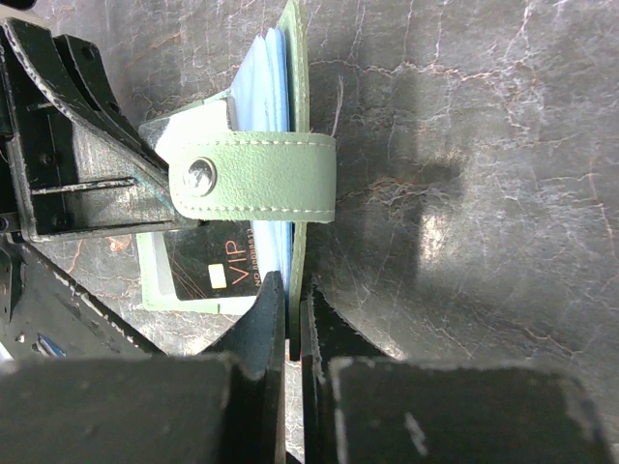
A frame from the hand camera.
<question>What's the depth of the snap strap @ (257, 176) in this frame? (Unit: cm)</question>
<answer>Approximately 10.0 cm.</answer>
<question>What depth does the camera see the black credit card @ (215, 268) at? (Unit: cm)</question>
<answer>Approximately 19.0 cm.</answer>
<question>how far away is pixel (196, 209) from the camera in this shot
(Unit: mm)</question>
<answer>Approximately 104 mm.</answer>
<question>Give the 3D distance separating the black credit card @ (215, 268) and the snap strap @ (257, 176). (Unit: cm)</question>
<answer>Approximately 9.9 cm.</answer>
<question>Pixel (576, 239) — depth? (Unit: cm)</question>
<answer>Approximately 11.3 cm.</answer>
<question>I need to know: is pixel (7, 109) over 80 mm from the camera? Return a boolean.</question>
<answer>True</answer>
